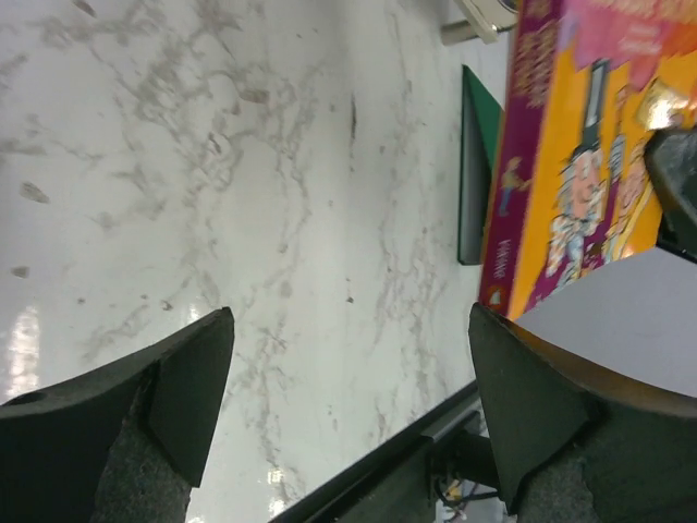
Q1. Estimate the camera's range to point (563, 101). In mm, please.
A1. 127 mm.

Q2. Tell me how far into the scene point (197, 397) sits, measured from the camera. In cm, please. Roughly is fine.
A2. 11 cm.

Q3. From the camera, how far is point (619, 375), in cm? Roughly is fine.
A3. 9 cm.

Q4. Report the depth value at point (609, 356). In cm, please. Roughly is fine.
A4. 78 cm.

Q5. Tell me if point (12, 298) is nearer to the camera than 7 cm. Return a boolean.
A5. False

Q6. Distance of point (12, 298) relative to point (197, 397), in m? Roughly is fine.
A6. 0.12 m.

